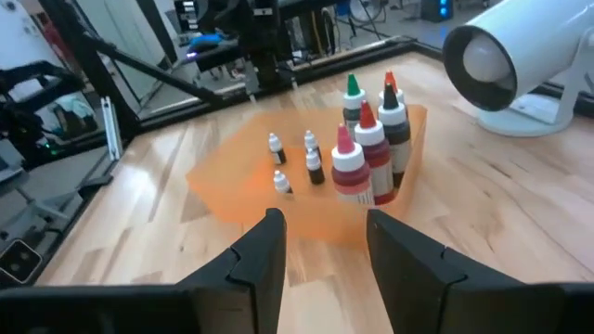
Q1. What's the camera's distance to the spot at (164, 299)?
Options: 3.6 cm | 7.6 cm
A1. 3.6 cm

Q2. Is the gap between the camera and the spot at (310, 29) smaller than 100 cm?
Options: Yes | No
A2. No

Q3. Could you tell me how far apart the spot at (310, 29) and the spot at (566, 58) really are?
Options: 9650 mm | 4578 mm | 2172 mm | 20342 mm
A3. 2172 mm

